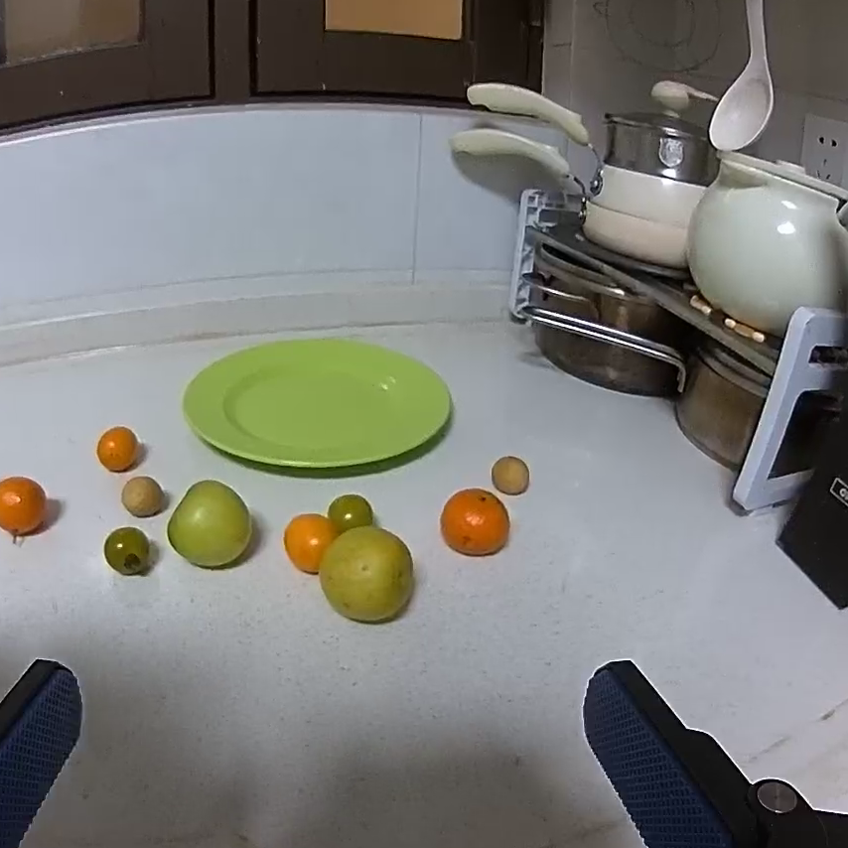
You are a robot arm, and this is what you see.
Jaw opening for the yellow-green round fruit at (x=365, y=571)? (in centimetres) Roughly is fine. 5 cm
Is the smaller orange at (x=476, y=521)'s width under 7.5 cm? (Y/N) Y
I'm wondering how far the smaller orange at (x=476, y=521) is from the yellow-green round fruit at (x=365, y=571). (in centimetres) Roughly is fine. 9 cm
